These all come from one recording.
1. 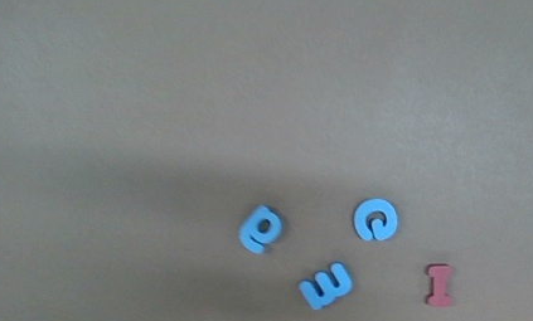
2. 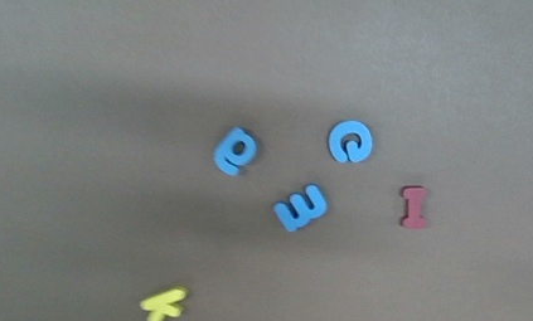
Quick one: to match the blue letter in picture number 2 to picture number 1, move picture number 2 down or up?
down
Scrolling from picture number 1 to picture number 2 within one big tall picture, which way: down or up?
down
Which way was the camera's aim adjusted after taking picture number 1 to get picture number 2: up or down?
down
